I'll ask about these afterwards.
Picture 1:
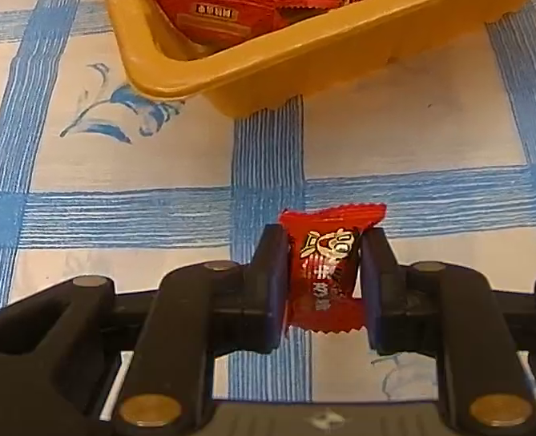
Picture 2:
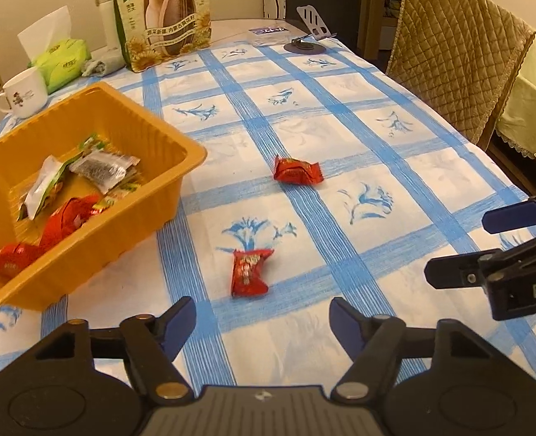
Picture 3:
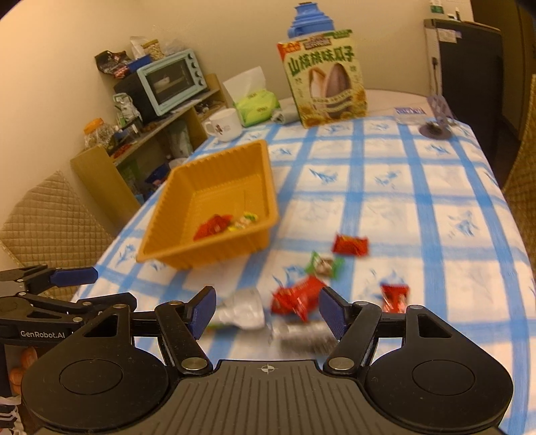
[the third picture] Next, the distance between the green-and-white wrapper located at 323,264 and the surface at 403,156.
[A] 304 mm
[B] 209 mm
A
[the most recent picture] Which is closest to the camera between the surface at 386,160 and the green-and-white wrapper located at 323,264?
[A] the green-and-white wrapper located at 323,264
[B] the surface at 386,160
A
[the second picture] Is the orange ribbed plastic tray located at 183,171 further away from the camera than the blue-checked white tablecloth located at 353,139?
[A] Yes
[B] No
B
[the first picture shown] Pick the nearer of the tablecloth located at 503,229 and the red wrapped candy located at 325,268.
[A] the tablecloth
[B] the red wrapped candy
B
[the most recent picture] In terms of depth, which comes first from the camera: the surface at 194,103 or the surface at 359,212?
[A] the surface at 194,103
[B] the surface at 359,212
B
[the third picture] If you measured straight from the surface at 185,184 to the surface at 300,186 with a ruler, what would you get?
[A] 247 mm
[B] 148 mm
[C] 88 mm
A
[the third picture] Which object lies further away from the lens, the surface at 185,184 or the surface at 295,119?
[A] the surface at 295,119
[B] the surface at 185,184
A
